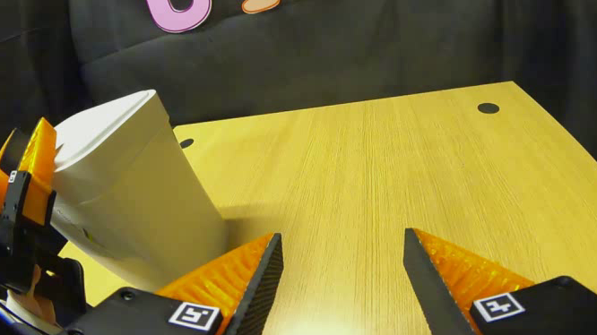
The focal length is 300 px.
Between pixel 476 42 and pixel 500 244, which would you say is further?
pixel 476 42

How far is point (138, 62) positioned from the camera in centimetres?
106.6

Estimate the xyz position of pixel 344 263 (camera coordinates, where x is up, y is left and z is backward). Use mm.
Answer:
(-182, -72, -463)

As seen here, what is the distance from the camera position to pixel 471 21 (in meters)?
0.777

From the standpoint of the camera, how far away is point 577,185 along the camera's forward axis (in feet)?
1.347

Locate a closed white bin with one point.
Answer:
[131,187]

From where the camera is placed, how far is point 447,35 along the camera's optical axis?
82.8 cm

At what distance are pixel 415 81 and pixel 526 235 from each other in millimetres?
760

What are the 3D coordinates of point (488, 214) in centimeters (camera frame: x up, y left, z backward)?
(-10.8, -33.9, -45.6)

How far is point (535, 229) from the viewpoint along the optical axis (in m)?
0.386

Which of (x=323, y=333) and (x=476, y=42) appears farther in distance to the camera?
(x=476, y=42)

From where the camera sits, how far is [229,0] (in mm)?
863

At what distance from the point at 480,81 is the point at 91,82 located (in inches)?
68.54

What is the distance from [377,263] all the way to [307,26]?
0.845 metres

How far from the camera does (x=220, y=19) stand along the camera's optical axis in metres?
0.913

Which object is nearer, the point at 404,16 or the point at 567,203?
the point at 567,203

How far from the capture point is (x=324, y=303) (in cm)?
40.9

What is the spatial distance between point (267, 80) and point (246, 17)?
0.275 meters

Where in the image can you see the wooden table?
(391,187)
